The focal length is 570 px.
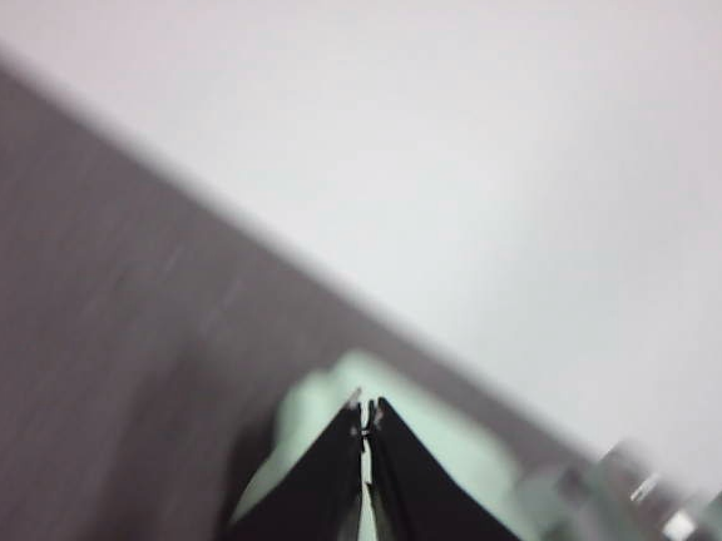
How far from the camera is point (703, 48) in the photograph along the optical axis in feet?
2.275

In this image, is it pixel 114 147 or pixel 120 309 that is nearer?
pixel 120 309

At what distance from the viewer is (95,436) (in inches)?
12.56

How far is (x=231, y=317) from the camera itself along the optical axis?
1.769 feet

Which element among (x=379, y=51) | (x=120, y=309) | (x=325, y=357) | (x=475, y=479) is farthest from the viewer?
(x=379, y=51)

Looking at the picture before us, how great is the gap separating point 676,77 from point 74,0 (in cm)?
69.4

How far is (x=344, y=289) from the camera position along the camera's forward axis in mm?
781

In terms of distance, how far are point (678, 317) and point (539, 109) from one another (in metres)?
0.406

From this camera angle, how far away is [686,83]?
70.9 cm

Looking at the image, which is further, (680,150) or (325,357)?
(680,150)

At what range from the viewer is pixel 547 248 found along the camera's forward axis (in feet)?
2.582

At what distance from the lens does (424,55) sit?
2.196 feet

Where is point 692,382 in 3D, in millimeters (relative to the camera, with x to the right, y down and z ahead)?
(539, 183, 922)

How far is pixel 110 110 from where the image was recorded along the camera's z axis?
2.143 feet

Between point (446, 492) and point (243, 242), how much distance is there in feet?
2.178

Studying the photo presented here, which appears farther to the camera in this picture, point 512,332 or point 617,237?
point 512,332

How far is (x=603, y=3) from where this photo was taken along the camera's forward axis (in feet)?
2.172

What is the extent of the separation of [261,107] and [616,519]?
54.4cm

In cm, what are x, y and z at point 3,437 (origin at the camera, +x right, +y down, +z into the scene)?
(-17.5, 8.2, 28.0)

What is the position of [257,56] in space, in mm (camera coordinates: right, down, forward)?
(-116, -240, 647)

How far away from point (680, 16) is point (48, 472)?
770 millimetres

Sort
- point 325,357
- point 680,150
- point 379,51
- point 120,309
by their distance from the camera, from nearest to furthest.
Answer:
point 120,309
point 325,357
point 379,51
point 680,150

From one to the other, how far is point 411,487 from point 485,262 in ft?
2.380
